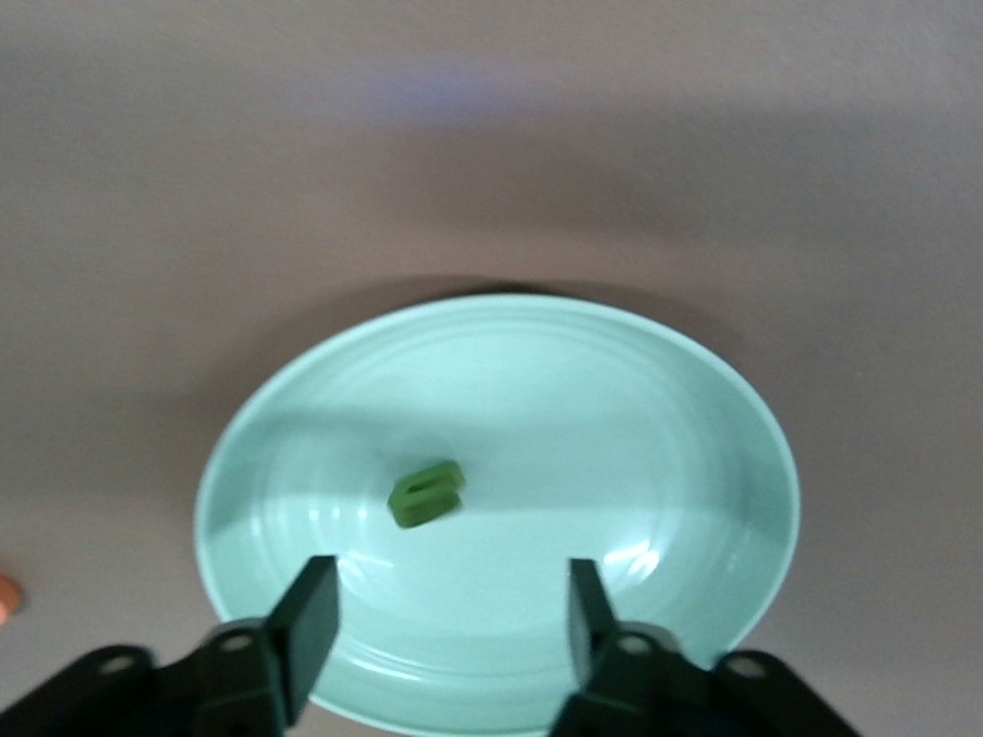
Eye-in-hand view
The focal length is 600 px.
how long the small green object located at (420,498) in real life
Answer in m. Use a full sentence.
Based on the photo, the length of the small green object located at (420,498) is estimated at 0.027 meters.
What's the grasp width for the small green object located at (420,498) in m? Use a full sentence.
A grasp on the small green object located at (420,498) requires a jaw opening of about 0.016 meters.
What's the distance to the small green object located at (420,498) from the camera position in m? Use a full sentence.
In camera coordinates, the small green object located at (420,498) has a depth of 0.193 meters.
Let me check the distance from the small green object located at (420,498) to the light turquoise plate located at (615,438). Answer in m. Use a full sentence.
The segment joining the small green object located at (420,498) and the light turquoise plate located at (615,438) has a length of 0.068 meters.
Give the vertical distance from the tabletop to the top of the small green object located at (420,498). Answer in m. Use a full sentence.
Measured up from the tabletop, the highest point of the small green object located at (420,498) is at 0.023 meters.
